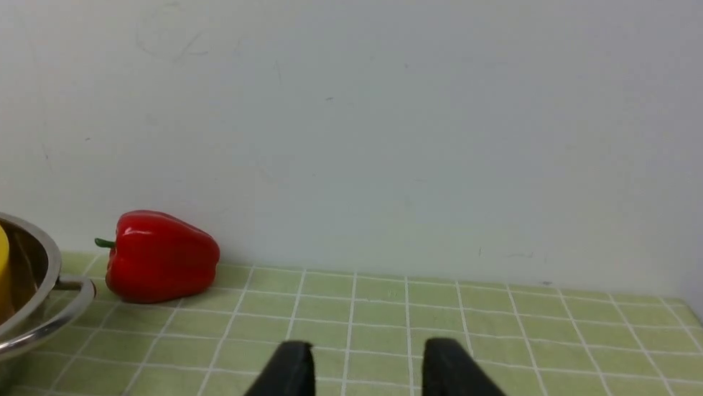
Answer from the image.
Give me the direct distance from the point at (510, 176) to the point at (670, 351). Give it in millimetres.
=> About 193 millimetres
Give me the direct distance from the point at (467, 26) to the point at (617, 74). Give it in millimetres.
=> About 131 millimetres
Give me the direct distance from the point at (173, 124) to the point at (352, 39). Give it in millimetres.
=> About 176 millimetres
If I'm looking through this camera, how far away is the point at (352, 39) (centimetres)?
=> About 54.9 centimetres
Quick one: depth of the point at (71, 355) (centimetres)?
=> About 47.1 centimetres
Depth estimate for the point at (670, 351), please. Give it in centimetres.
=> About 53.1 centimetres
